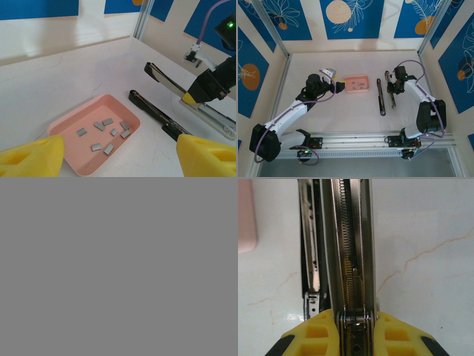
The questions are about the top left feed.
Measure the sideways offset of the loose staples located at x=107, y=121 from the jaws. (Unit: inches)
1.2 in left

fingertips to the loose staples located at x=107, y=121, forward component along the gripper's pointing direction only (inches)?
9.1 in

